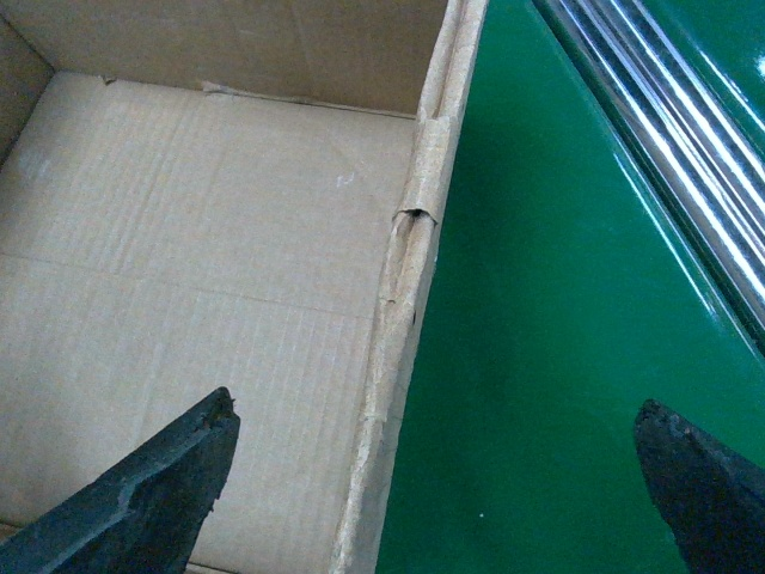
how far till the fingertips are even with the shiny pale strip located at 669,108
That'd be 30.2 centimeters.
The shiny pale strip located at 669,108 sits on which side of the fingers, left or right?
Right, no doubt.
